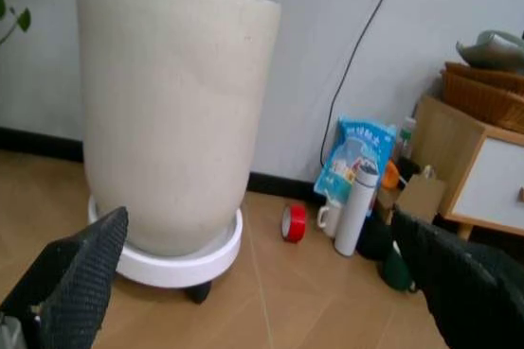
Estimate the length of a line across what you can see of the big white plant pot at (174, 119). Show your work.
Physical size ~ 33.8 cm
Edges: (84, 119), (258, 119)
Size in pixels = 258 - 84 = 174 px
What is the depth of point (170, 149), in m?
0.54
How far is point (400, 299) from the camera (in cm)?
89.6
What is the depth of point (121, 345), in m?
0.61
